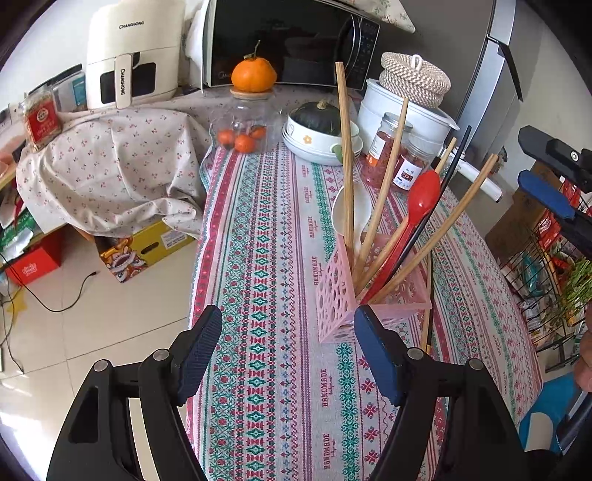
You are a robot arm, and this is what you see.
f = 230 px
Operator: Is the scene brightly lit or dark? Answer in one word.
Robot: Bright
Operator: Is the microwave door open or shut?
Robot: The microwave door is shut.
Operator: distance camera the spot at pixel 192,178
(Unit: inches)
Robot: 19.4
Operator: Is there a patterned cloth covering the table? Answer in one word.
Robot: Yes
